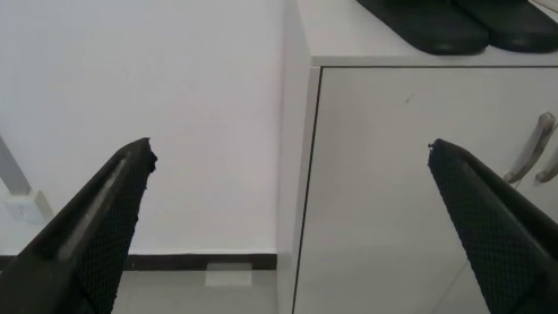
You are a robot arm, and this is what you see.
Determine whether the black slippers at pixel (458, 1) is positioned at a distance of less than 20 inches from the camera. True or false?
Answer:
true
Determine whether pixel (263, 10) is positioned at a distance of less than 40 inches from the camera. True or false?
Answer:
true
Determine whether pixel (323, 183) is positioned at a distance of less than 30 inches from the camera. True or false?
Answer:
true
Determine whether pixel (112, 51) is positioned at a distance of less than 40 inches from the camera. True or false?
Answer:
true
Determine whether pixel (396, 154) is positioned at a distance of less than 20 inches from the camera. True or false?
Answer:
true
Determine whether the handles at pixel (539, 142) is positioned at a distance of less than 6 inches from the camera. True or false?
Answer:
false
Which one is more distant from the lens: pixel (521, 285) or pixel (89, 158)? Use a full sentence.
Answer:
Of pixel (521, 285) and pixel (89, 158), the more remote from the camera is pixel (89, 158).
